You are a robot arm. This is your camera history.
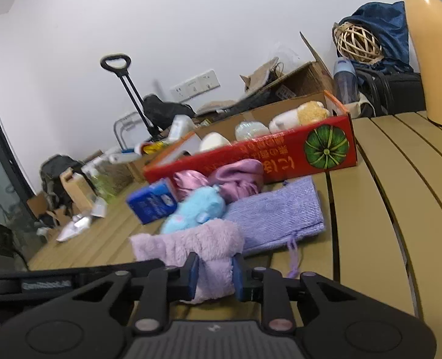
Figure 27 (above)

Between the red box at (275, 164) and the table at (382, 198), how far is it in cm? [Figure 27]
14.2 centimetres
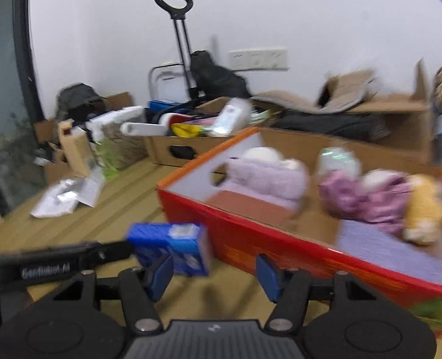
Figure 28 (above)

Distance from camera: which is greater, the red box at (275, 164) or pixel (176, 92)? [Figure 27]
pixel (176, 92)
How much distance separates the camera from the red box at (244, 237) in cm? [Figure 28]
18.0 centimetres
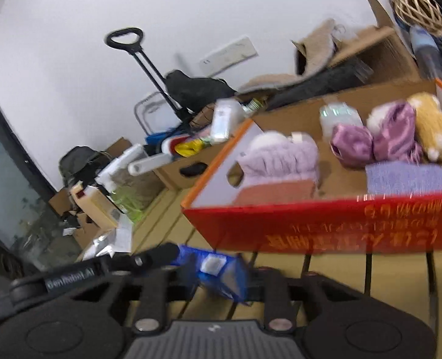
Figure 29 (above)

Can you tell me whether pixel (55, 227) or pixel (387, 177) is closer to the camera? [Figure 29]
pixel (387, 177)
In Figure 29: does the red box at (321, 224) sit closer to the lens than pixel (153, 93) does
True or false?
true
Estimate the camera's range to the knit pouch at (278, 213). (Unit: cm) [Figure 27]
19.2 centimetres
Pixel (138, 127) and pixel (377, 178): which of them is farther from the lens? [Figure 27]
pixel (138, 127)
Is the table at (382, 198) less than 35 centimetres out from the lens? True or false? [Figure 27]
true
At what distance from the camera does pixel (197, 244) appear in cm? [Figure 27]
14.4 centimetres
